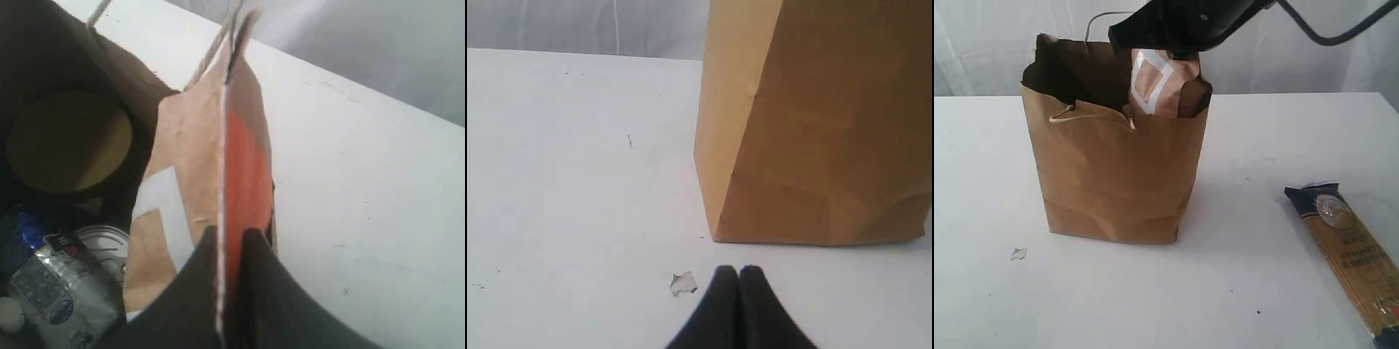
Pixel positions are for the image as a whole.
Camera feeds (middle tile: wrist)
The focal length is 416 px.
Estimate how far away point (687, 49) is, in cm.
72.2
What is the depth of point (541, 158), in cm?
40.7
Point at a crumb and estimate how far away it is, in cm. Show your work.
Position in the image: (683, 283)
Opposite edges: (670, 286), (695, 281)
Apparent size = sqrt((695 - 670)**2 + (286 - 281)**2) = 25 px
True size ~ 1.9 cm
Distance = focal length * true size / apparent size = 416 * 1.9 / 25 = 31.6 cm
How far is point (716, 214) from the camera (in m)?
0.345
